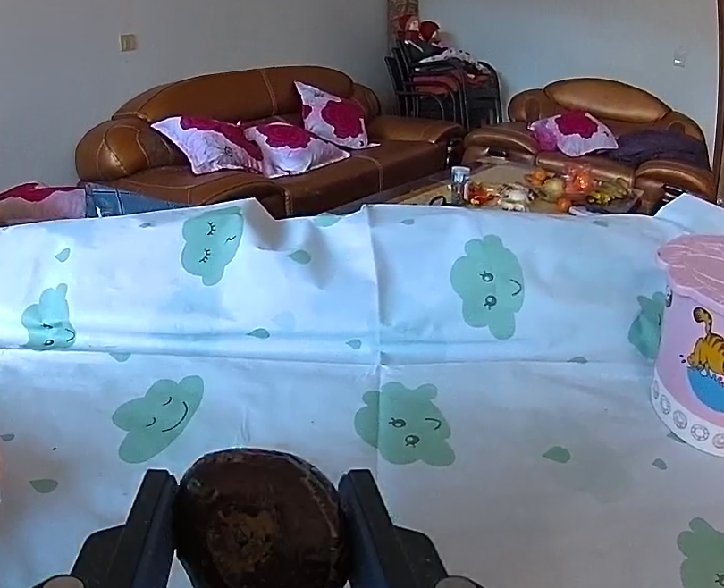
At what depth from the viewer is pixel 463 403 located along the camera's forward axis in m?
0.274

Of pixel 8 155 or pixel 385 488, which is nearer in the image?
pixel 385 488

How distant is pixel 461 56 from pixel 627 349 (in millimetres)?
3775

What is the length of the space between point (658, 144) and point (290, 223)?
3168mm

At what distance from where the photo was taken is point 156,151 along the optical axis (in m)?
2.212

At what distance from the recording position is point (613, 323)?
317 mm

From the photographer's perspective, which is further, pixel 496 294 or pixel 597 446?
pixel 496 294

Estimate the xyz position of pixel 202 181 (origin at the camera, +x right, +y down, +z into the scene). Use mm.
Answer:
(-589, -432, 1984)

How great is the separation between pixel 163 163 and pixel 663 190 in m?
2.489

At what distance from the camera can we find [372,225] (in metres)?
0.351

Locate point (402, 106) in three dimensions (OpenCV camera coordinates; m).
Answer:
(0.330, -1.348, 3.819)

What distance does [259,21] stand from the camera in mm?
3037

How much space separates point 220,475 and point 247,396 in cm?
17.8

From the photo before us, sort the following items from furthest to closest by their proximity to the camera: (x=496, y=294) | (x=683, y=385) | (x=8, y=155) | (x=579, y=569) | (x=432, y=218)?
1. (x=8, y=155)
2. (x=432, y=218)
3. (x=496, y=294)
4. (x=683, y=385)
5. (x=579, y=569)

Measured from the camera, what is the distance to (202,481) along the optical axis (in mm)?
104

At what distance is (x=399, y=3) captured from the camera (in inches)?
157.06

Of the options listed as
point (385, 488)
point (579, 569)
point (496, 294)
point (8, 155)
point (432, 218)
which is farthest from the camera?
point (8, 155)

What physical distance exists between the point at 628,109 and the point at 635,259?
3385mm

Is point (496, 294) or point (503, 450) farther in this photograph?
point (496, 294)

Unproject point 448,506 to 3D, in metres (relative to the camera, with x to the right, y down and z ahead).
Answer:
(0.037, 0.084, 0.210)

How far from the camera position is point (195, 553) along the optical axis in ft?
0.318

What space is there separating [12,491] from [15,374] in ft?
0.371

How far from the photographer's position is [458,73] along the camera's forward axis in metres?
3.538
